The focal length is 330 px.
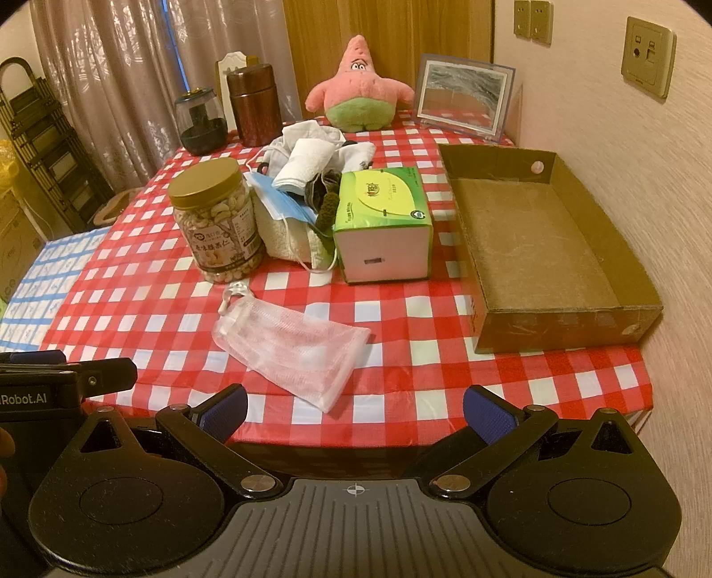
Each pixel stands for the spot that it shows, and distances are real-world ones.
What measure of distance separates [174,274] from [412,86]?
71.1cm

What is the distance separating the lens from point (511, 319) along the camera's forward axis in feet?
0.855

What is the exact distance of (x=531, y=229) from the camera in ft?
1.345

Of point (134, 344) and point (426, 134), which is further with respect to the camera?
point (426, 134)

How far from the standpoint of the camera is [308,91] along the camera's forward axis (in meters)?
0.728

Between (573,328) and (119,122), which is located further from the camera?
(119,122)

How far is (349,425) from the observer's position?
0.274 metres

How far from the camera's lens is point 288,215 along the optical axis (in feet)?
1.159

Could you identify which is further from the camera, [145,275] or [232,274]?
[145,275]

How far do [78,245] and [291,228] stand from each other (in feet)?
4.376

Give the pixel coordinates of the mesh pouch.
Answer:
(292,349)

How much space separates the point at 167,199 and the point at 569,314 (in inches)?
27.93

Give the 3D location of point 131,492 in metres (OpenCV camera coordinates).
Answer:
(-0.046, 0.038, 0.048)

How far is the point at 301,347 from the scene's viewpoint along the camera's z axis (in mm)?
326

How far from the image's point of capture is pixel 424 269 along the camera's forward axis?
355mm

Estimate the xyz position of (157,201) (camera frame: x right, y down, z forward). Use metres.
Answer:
(-0.418, -0.224, 0.591)

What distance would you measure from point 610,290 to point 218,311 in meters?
0.490

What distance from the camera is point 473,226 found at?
16.65 inches

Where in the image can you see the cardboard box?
(579, 307)
